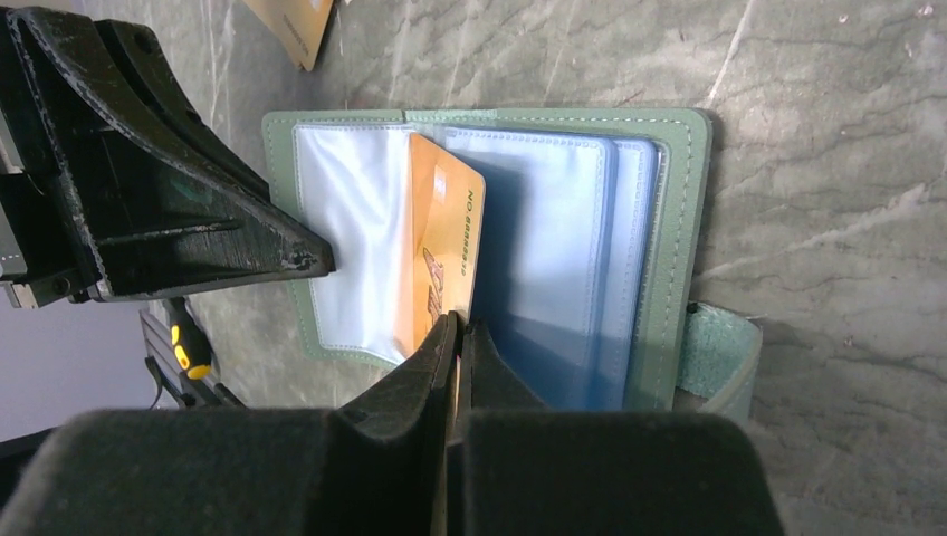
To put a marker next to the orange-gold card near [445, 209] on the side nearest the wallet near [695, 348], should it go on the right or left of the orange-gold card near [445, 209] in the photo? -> right
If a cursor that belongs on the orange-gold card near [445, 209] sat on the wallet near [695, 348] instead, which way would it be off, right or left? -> right
